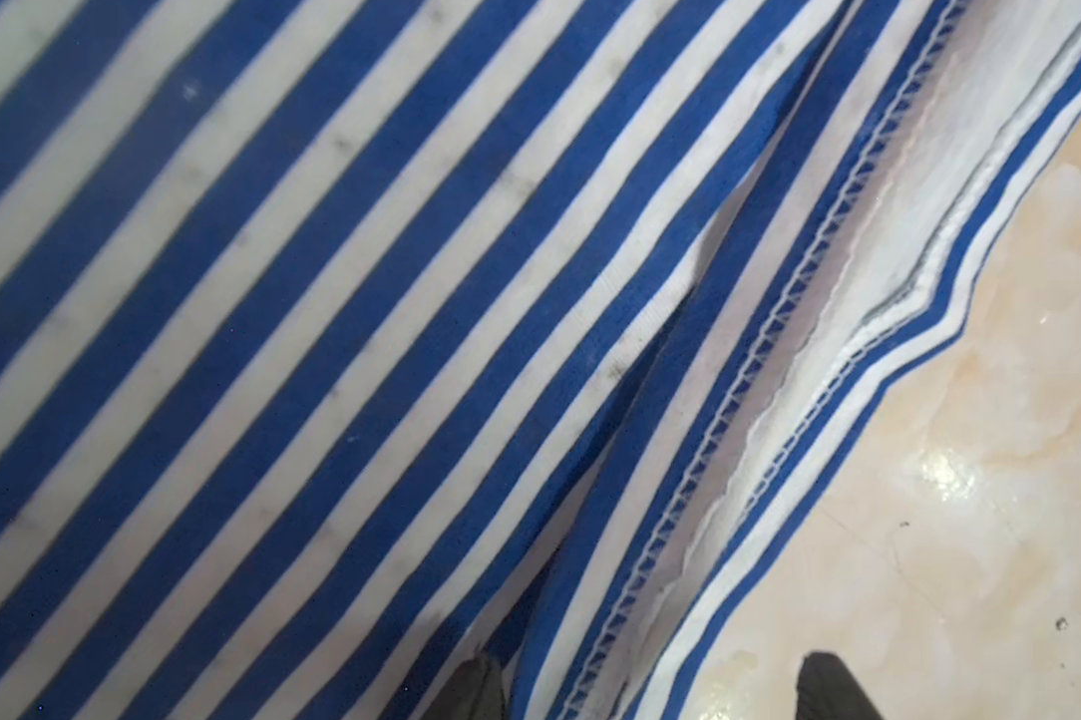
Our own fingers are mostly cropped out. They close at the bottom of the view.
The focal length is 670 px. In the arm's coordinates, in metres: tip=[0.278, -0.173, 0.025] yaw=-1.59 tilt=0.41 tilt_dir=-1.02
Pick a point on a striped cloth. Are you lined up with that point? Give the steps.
Striped cloth: at (349, 171)
Where the gripper would land: (603, 653)
Offset right in the image ≈ -0.031 m
Offset up in the image ≈ 0.070 m
Image right, in the arm's axes = (cos(yaw), sin(yaw)) = (cos(-1.59), sin(-1.59)) = (-0.019, -1.000)
Image up, in the arm's axes = (-sin(yaw), cos(yaw)) = (1.000, -0.019)
Move = offset right × image right + offset up × image up = -0.031 × (-0.019, -1.000) + 0.070 × (1.000, -0.019) = (0.071, 0.030) m
Target = tip + move = (0.278, -0.173) + (0.071, 0.030) = (0.349, -0.143) m
Distance to move = √(0.071² + 0.030²) = 0.077 m
Lined up (within 0.02 m)? 0.077 ≥ 0.02, so no
